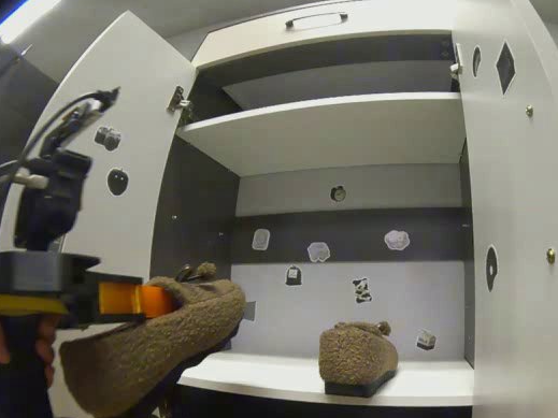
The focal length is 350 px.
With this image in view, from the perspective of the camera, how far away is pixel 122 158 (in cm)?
51.9

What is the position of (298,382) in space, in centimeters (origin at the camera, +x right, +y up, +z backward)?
(1.4, -26.8, -42.3)

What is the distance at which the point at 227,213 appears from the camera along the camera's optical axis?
797 millimetres

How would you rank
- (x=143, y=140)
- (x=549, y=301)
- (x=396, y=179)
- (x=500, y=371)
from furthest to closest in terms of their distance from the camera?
(x=396, y=179), (x=143, y=140), (x=500, y=371), (x=549, y=301)

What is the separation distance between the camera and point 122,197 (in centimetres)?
51.8

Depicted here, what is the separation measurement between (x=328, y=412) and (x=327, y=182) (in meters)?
0.576

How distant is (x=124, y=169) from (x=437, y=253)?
1.959 ft

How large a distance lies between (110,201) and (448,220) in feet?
2.027

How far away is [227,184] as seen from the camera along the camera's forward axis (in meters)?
0.809

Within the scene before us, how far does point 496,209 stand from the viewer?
24.5 centimetres

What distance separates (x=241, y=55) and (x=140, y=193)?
14.23 inches

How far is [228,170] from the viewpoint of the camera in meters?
0.815

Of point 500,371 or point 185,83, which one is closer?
point 500,371

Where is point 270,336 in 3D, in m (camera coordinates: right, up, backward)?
(-0.029, -0.305, -0.696)

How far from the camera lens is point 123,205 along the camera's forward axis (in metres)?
0.520

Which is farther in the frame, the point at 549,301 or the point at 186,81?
the point at 186,81

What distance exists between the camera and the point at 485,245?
11.01 inches
